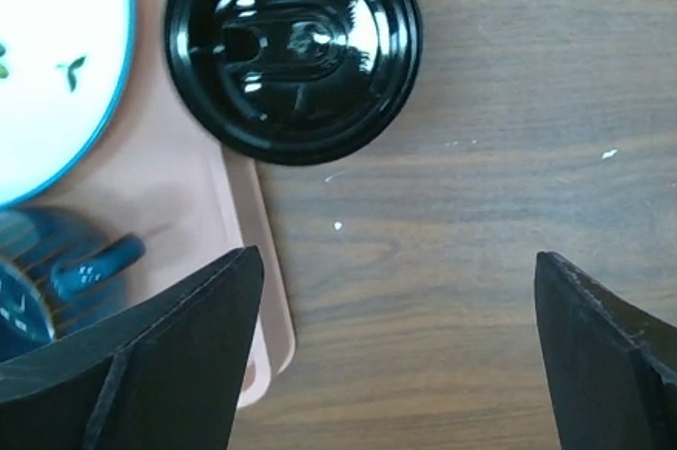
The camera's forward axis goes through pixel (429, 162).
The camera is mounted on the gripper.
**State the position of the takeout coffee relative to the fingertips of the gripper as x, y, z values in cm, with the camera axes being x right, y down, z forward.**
(-4.3, -7.3, 8.0)

